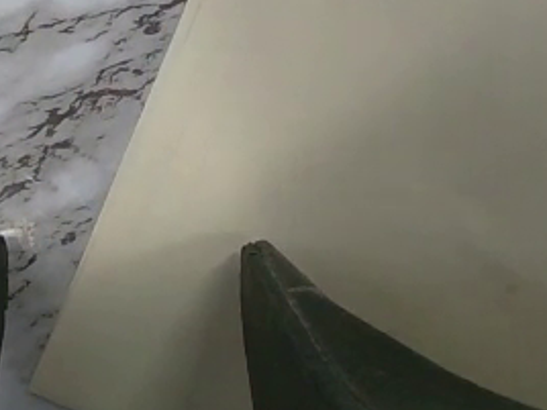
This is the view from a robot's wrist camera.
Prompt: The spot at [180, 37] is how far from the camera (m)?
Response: 0.157 m

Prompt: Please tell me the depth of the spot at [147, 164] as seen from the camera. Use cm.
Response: 15.4 cm

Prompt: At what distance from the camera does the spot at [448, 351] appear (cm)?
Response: 16.0 cm

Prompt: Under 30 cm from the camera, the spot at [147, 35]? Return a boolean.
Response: True

